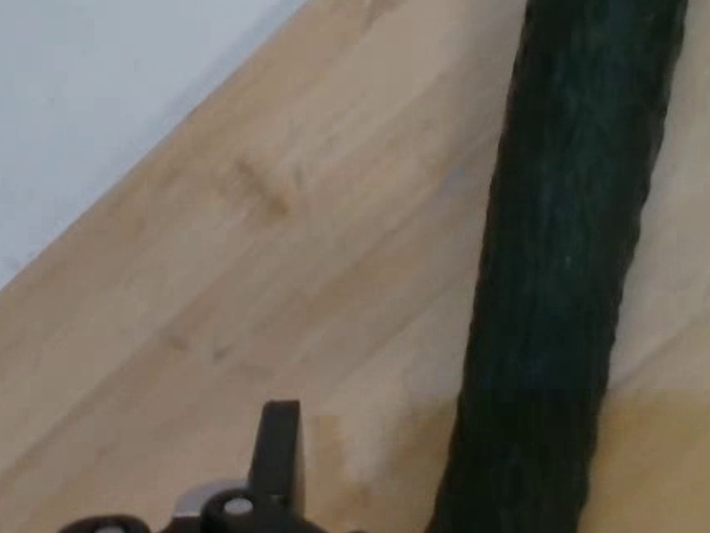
Q: For this image, determine the depth of the cucumber at pixel <573, 224>. (in centimetres) Roughly is fine. Write numbers in words.
A: Twenty-five centimetres.
Q: What distance separates the point at <441, 220> from the camera? (in centimetres) Roughly is fine. Write numbers in words.
A: Twenty-nine centimetres.
